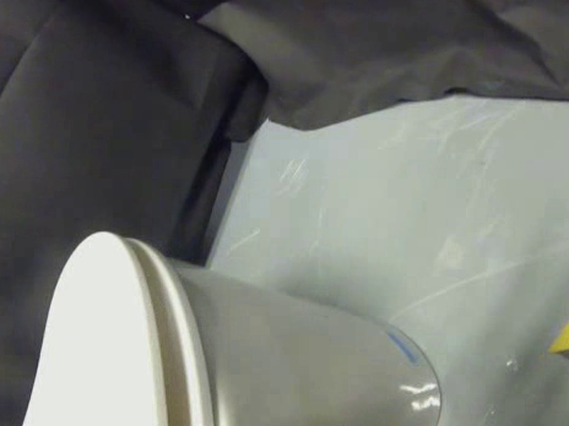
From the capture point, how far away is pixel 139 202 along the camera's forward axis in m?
0.767

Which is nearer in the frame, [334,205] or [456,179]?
[456,179]

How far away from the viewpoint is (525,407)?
357mm

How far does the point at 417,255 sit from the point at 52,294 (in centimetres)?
67.8

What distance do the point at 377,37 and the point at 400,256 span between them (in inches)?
17.29

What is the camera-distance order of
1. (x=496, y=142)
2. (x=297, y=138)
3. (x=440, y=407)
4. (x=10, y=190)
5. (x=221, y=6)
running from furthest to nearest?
(x=297, y=138), (x=221, y=6), (x=10, y=190), (x=496, y=142), (x=440, y=407)

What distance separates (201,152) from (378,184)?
38.1cm

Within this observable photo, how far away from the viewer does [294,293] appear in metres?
0.700

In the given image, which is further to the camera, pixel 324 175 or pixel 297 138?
pixel 297 138

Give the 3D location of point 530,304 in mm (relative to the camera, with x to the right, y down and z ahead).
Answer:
(299, 111, 408)

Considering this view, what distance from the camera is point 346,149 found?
2.363 feet

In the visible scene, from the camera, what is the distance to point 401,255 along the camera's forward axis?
571mm

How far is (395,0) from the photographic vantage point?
0.553 meters

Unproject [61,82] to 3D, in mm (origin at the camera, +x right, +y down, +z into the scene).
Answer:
(-365, -274, 578)

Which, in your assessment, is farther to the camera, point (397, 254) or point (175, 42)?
point (175, 42)

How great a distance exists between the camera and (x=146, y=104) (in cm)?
70.5

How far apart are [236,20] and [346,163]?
39.9cm

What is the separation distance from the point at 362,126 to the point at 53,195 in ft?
1.868

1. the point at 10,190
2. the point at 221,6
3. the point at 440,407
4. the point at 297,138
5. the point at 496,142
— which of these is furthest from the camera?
the point at 297,138

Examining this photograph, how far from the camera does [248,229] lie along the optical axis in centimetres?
85.7

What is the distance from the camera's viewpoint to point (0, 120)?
526 mm

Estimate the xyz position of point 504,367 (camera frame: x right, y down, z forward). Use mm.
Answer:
(273, 200, 400)

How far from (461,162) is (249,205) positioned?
480 mm
